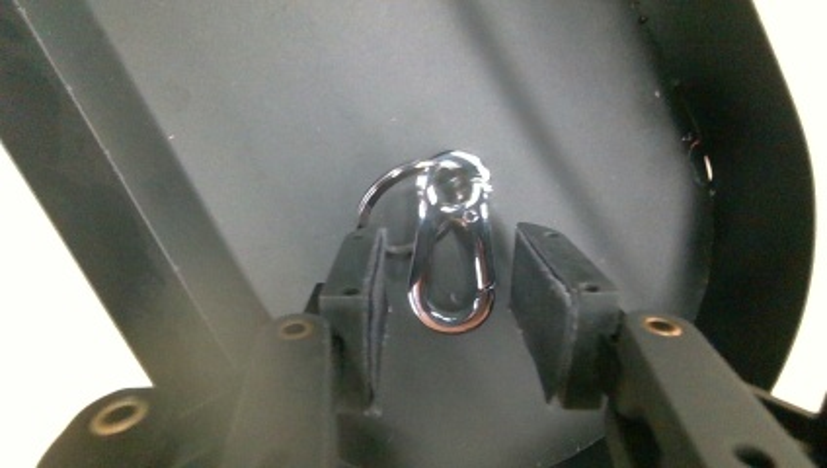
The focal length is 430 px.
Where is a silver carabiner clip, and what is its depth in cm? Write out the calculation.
Position in the image: (451, 174)
Endpoints: (423, 161), (430, 327)
Size in pixels = √((430 − 423)² + (327 − 161)²) = 166 px
True size ≈ 4.7 cm
Depth = focal length × true size / size in pixels = 430 × 4.7 / 166 = 12.2 cm
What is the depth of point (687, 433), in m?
0.049
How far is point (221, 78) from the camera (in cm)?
11.8
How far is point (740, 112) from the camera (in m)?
0.103
